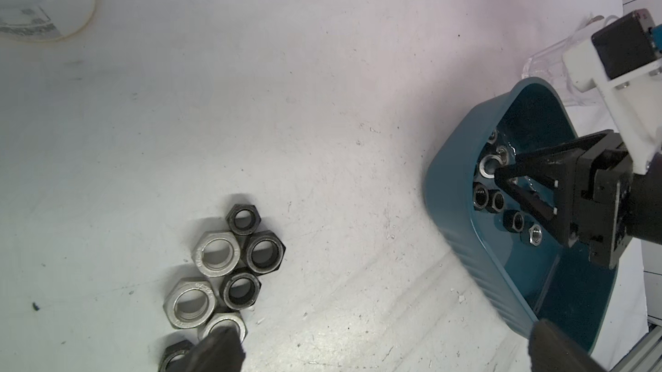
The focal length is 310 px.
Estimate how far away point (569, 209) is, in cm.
21.8
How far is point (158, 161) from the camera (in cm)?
17.4
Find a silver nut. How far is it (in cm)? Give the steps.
Location: (185, 319)
Endpoints: (172, 289), (207, 318)
Size in pixels = √((207 − 172)² + (318 − 289)²) = 45 px
Actual size ≈ 2.5 cm
Distance from the camera = focal length × actual size ÷ size in pixels = 310 × 2.5 ÷ 45 = 17.2 cm
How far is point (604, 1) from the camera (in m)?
0.50
